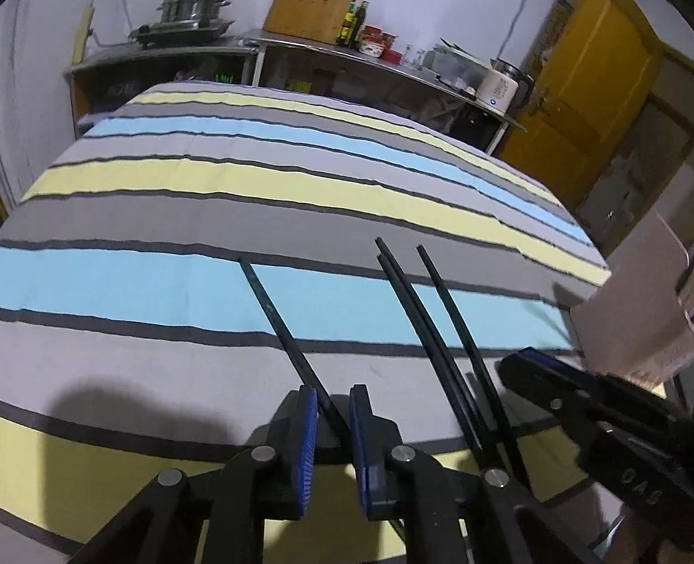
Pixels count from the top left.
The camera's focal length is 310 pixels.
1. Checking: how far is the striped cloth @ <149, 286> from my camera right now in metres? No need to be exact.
Depth: 0.13 metres.
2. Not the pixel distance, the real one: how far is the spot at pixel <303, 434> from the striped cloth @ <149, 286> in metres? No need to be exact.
About 0.11 metres.
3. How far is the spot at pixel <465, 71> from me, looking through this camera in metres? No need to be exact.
The camera is 1.07 metres from the spot at pixel <465, 71>.
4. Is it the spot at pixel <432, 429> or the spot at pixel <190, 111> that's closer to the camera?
The spot at pixel <432, 429> is nearer.
